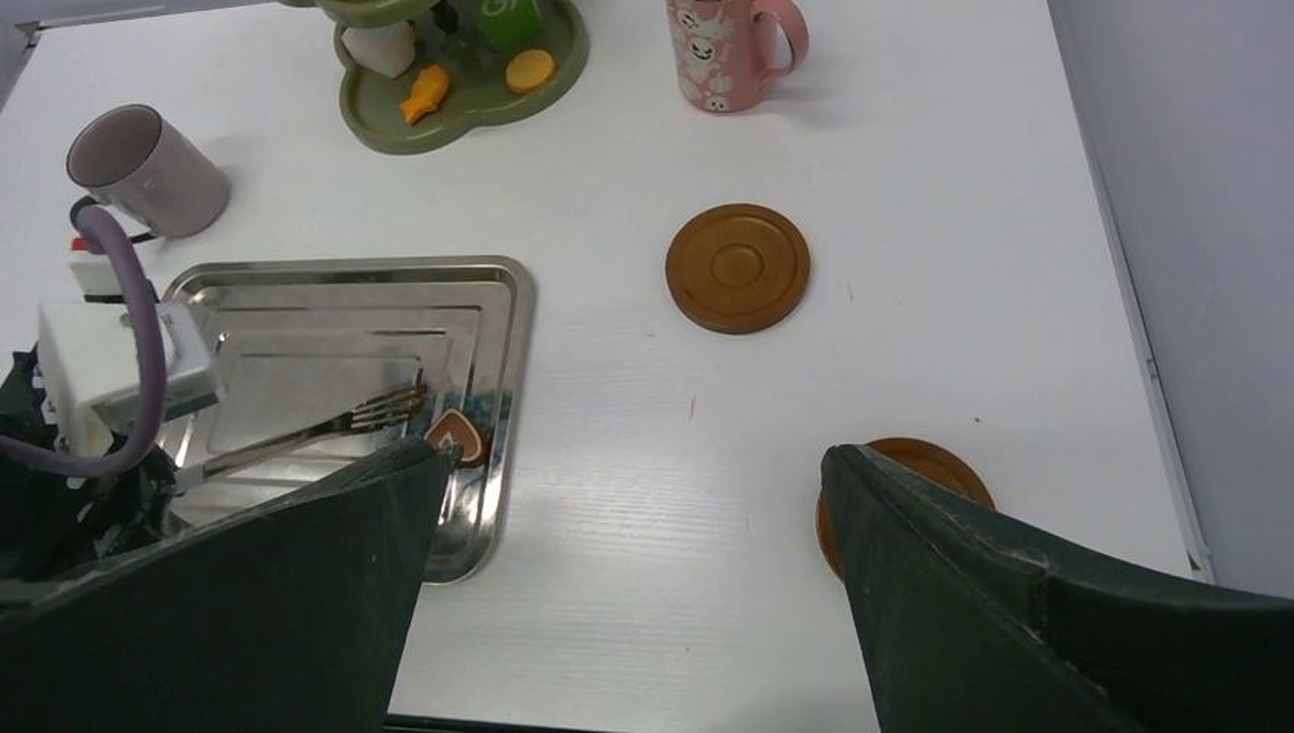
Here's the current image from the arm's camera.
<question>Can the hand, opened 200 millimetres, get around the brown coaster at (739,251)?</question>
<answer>yep</answer>
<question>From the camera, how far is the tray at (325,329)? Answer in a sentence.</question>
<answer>It's about 552 millimetres away.</answer>
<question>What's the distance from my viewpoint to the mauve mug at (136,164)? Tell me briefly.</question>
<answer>587 millimetres or so.</answer>
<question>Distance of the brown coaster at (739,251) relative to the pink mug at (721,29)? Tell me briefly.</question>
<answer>Somewhere around 163 millimetres.</answer>
